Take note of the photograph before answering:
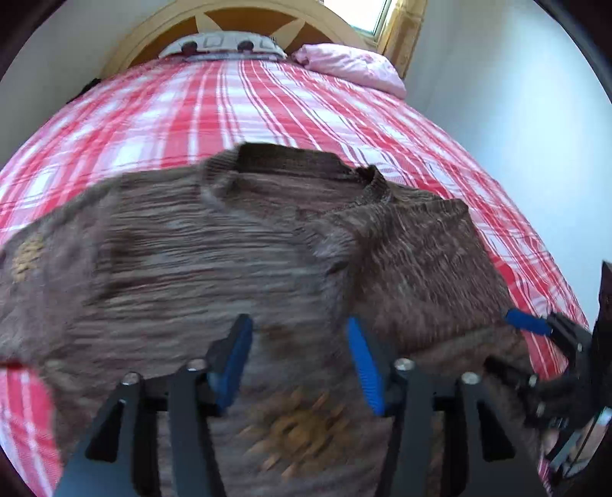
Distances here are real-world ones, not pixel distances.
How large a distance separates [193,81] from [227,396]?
71.2 cm

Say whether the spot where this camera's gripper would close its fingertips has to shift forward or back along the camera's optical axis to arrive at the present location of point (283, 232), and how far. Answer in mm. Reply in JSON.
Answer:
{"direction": "forward", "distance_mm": 46}

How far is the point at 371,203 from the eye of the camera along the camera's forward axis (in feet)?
0.747

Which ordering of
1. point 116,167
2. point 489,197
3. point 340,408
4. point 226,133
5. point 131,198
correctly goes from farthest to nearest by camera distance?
1. point 489,197
2. point 226,133
3. point 116,167
4. point 131,198
5. point 340,408

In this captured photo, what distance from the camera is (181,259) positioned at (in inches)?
5.60

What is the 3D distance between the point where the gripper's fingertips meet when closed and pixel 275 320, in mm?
15

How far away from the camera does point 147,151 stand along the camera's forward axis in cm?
20.7

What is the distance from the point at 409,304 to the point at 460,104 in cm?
202.4

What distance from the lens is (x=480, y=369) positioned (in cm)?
13.3

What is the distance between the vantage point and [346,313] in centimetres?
14.6

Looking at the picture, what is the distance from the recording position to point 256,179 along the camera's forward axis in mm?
203

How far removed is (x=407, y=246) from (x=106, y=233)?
246mm

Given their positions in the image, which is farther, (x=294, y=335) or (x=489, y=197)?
(x=489, y=197)

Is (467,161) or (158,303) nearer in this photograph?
(158,303)

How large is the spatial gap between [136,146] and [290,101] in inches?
13.11

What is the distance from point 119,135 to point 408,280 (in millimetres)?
403

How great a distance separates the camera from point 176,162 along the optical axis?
203 millimetres

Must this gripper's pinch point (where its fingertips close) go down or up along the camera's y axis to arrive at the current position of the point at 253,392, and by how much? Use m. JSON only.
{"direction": "down", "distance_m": 0.035}

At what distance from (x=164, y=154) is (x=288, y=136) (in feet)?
0.534

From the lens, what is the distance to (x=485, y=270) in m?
0.198

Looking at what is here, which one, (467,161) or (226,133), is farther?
(467,161)

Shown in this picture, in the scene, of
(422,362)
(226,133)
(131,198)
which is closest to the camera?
(422,362)

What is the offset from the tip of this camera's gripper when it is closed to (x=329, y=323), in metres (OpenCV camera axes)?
(0.019, 0.004, 0.010)

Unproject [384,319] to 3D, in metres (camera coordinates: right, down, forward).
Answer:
(0.058, 0.040, 0.149)

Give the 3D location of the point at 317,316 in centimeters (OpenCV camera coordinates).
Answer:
(1.1, 3.5, 14.2)

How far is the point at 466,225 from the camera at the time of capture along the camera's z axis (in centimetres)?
23.4

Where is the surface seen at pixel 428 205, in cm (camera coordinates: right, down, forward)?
(14.9, -6.4, 23.7)
